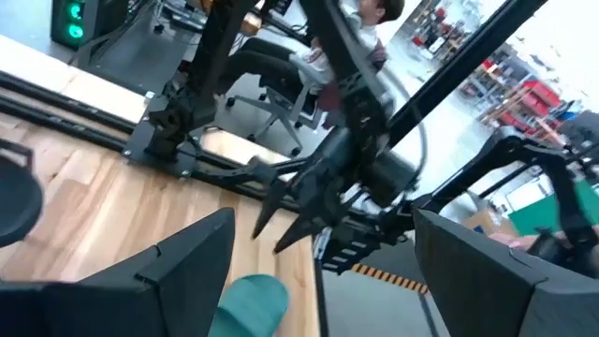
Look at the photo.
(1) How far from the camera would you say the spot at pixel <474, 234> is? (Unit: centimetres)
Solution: 8.3 cm.
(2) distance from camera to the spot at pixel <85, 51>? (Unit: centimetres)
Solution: 150.6 cm.
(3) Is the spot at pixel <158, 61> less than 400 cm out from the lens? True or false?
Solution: True.
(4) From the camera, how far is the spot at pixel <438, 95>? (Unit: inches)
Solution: 20.4 in.
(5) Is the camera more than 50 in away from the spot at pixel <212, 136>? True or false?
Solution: False.
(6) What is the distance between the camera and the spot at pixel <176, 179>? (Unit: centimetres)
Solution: 61.0 cm.
